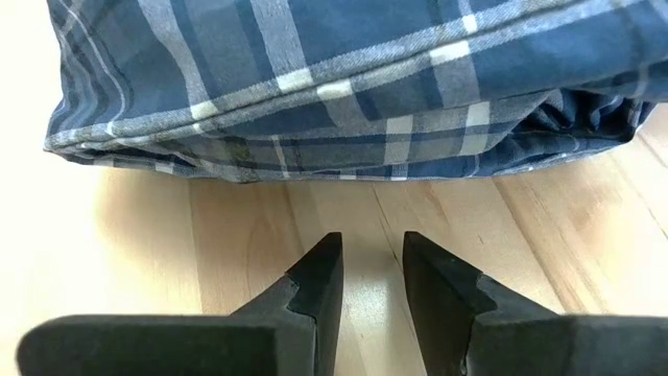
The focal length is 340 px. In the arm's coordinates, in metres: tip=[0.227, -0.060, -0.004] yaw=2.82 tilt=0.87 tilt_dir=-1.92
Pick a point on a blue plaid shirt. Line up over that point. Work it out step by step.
Blue plaid shirt: pixel (344, 85)
Where the gripper would land: (363, 266)
Error right in the picture ≈ -0.011 m
Error up in the picture ≈ 0.012 m
Picture right, in the arm's axes = (cos(yaw), sin(yaw)) = (cos(2.82), sin(2.82)) = (-0.949, 0.316)
Picture up, in the arm's axes = (-sin(yaw), cos(yaw)) = (-0.316, -0.949)
Move = error right × picture right + error up × picture up = -0.011 × (-0.949, 0.316) + 0.012 × (-0.316, -0.949) = (0.007, -0.015) m
Goal = tip + move = (0.227, -0.060) + (0.007, -0.015) = (0.234, -0.075) m
Length of the move = √(0.007² + (-0.015)²) = 0.017 m
Lined up before moving (within 0.02 m)? 0.017 < 0.02, so yes
